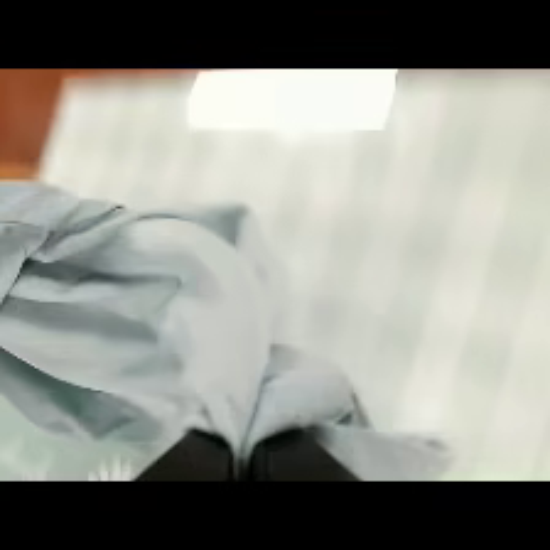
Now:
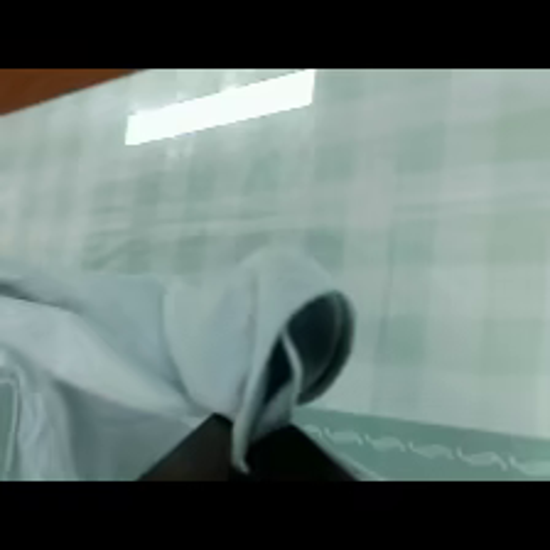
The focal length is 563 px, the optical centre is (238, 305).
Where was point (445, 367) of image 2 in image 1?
out of view
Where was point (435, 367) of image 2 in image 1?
out of view
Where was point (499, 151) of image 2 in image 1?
out of view
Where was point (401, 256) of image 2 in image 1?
out of view
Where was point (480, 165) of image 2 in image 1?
out of view
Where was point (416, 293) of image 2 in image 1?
out of view
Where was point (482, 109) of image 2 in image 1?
out of view
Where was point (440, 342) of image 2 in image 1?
out of view
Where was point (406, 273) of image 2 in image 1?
out of view
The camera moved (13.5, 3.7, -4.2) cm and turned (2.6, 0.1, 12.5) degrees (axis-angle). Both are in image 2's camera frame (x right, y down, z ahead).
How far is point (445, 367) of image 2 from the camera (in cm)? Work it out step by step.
Match in image 1: out of view, so can't triangulate
Depth ≈ 42.0 cm
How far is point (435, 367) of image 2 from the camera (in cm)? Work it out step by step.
Match in image 1: out of view, so can't triangulate
Depth ≈ 42.4 cm
